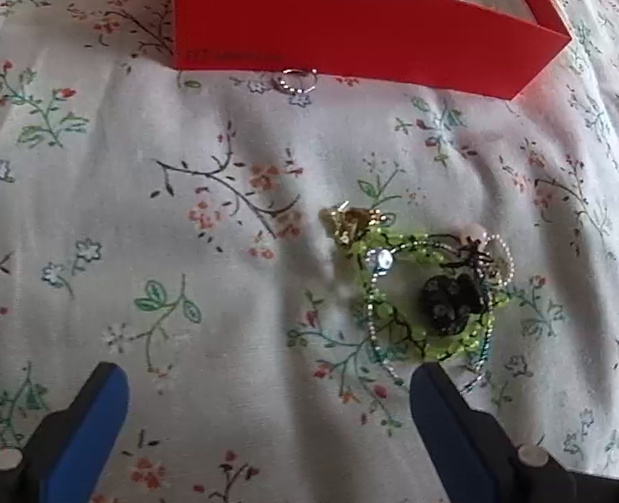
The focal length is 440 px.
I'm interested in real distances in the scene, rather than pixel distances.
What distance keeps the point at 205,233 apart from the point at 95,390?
7.2 cm

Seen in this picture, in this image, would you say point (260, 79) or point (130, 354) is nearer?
point (130, 354)

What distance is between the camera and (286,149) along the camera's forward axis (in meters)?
0.165

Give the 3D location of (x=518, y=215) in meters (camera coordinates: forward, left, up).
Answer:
(0.186, -0.098, 0.017)

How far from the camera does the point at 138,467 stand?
11.6 cm

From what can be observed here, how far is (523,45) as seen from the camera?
170mm

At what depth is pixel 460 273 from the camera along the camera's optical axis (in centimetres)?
16.7

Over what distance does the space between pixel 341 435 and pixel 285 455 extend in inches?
0.79

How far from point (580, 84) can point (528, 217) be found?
12.9cm

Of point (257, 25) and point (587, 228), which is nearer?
point (257, 25)

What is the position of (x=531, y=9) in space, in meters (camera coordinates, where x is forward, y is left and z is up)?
(0.183, -0.121, 0.127)

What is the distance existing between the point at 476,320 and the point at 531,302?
0.034 meters

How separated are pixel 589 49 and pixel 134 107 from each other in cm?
32.9

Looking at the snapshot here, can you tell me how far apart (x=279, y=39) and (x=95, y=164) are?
0.285ft

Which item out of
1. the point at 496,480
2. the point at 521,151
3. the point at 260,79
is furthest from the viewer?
the point at 521,151

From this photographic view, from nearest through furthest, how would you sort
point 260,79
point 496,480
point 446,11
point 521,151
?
point 496,480
point 446,11
point 260,79
point 521,151

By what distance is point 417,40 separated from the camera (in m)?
0.167

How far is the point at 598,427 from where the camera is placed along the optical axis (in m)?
0.158

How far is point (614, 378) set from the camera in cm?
16.8

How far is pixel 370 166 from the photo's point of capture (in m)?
0.174

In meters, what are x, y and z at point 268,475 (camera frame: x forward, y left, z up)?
(0.126, 0.012, -0.072)

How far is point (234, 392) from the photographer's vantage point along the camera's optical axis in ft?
0.442
